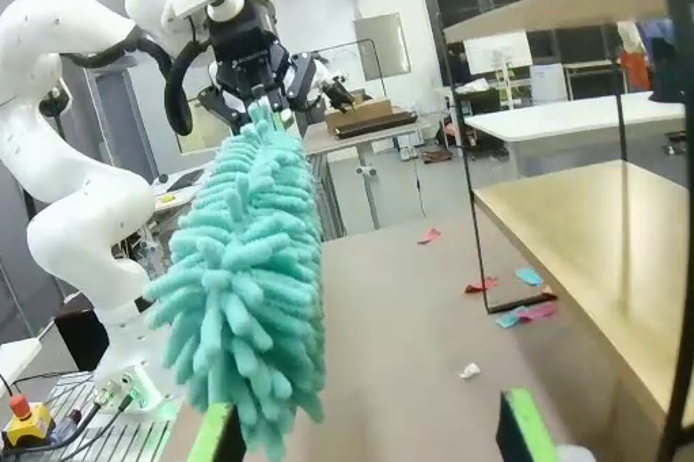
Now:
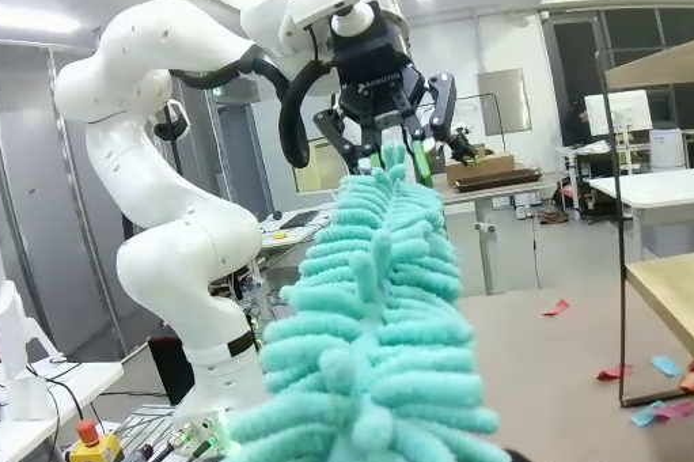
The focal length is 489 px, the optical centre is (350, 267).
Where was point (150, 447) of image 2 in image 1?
[78, 412]
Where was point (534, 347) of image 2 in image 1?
[410, 271]
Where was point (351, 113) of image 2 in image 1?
[227, 87]
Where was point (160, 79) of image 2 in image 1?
[51, 62]
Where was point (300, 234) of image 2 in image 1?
[187, 195]
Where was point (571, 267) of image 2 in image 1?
[456, 201]
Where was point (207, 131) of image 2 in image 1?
[86, 101]
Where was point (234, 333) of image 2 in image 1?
[139, 290]
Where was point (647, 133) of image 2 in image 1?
[527, 69]
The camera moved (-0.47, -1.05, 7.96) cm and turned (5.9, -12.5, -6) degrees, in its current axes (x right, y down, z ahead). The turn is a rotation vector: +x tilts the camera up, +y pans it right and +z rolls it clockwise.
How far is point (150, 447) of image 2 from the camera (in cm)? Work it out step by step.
Match in image 1: (78, 412)
Lens distortion: too large to triangulate
Estimated depth ≈ 79.9 cm
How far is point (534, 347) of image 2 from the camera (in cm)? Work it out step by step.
Match in image 1: (410, 271)
Lens distortion: too large to triangulate
Estimated depth ≈ 64.2 cm
